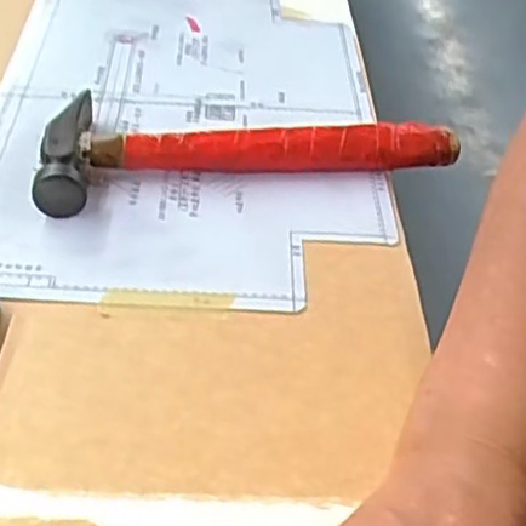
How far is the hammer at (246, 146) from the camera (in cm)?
48.8
